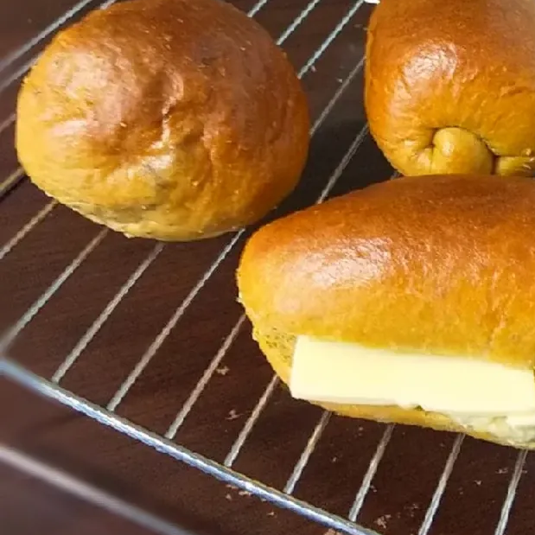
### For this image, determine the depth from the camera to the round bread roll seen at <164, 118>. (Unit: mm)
Roughly 406 mm.

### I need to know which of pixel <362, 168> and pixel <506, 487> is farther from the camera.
Pixel <362, 168>.

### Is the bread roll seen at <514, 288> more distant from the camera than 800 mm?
No.

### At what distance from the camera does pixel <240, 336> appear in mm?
Roughly 435 mm.

